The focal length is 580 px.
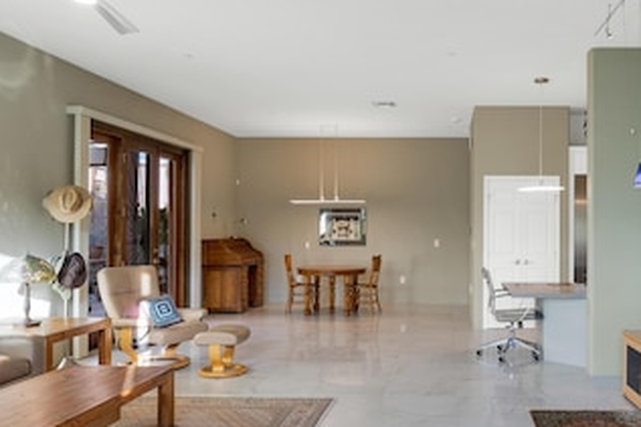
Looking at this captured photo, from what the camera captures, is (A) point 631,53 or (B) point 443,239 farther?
(B) point 443,239

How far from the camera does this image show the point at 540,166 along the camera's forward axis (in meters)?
7.09

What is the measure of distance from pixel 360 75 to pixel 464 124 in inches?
118

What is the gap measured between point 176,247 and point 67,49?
11.4 feet

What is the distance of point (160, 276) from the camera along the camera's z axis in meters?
8.29

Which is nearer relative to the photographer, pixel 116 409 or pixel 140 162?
pixel 116 409

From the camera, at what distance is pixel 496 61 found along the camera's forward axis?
531 cm

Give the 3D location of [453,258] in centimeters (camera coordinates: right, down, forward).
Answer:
(232, 77, 968)

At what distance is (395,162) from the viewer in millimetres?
9916

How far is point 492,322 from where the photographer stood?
23.8 ft

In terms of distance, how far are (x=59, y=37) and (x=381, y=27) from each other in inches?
107

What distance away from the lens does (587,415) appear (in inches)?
144

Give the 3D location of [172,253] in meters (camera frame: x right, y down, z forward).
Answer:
(-1.93, 0.57, 8.55)

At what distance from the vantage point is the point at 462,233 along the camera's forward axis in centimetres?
963

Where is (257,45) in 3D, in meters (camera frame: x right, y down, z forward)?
(-0.49, -1.45, 5.30)

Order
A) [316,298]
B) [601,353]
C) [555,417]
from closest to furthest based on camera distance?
[555,417], [601,353], [316,298]

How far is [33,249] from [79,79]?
69.4 inches

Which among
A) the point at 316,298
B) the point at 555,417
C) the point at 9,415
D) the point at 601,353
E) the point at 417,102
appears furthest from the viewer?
the point at 316,298

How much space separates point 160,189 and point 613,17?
6092mm

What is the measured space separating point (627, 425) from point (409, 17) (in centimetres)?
325

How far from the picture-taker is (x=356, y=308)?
9179 millimetres

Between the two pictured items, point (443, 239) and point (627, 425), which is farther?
point (443, 239)

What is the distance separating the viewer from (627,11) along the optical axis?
12.8 ft
